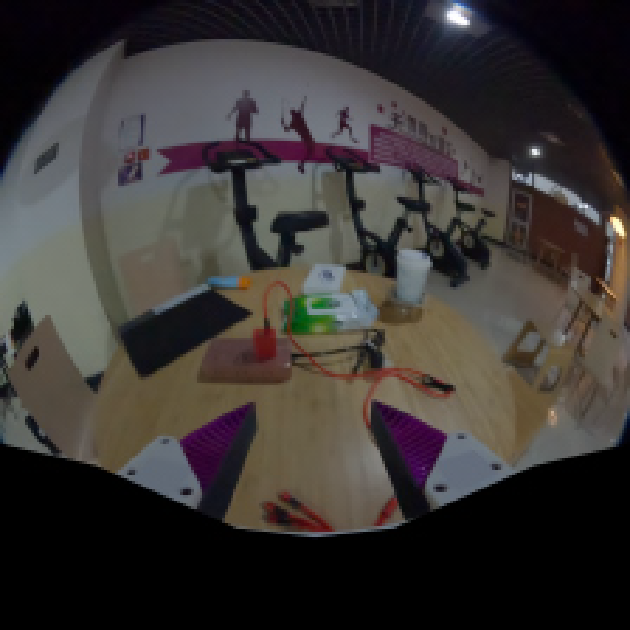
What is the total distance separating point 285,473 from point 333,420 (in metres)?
0.112

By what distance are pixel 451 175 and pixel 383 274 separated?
10.565ft

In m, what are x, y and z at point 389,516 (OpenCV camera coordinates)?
(0.089, 0.241, 0.205)

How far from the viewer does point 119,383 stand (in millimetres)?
359

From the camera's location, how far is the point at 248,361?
1.351 ft

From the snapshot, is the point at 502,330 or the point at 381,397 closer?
the point at 381,397

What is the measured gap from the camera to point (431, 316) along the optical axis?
60.0cm

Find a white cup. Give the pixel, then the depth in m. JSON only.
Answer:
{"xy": [412, 271], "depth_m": 0.543}

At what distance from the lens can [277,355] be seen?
0.424 metres

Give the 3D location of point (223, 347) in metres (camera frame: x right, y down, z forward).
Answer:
(-0.173, 0.063, 0.440)

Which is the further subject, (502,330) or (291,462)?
(502,330)

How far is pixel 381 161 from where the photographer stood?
2.473 metres

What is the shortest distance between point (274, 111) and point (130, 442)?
2.379 meters

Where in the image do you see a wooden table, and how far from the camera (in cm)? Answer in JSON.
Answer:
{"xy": [479, 409], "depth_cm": 33.3}

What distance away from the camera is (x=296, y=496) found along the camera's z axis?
9.36 inches

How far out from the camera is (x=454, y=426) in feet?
1.032

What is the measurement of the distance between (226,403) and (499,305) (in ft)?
10.362

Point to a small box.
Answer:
(530,344)

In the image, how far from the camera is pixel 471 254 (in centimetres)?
364.9

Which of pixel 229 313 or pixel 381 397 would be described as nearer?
pixel 381 397
